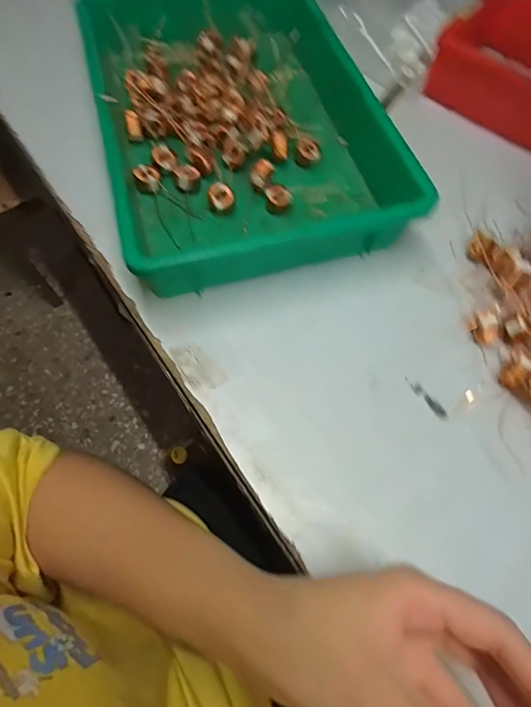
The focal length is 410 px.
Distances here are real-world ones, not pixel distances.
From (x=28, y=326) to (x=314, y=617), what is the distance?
4.077 feet

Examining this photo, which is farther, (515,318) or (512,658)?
(515,318)

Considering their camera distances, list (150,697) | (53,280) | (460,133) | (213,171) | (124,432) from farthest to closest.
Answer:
(53,280), (124,432), (460,133), (213,171), (150,697)

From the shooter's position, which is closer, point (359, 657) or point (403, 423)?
point (359, 657)

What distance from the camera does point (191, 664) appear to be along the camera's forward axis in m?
0.289

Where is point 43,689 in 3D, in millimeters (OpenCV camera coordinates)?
(-99, 150, 182)

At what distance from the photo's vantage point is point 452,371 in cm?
32.4

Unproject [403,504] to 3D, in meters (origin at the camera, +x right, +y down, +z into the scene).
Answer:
(0.094, 0.103, 0.279)

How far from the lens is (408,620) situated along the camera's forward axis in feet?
0.587

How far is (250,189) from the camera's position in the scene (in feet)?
1.258

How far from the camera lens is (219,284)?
0.350m

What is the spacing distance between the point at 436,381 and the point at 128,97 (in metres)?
0.396

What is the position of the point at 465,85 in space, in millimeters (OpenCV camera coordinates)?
(210, -281, 430)

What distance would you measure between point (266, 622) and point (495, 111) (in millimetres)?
512

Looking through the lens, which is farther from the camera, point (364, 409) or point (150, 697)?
point (364, 409)

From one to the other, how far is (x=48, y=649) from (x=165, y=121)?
1.392 feet

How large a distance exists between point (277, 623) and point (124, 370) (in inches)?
40.14

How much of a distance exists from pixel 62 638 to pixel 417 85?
59.7cm

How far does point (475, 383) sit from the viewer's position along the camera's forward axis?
1.042 ft

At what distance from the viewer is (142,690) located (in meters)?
0.231

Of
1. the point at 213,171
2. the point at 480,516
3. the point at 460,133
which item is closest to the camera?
the point at 480,516

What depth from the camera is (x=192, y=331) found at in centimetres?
33.5

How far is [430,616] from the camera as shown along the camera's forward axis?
7.11 inches
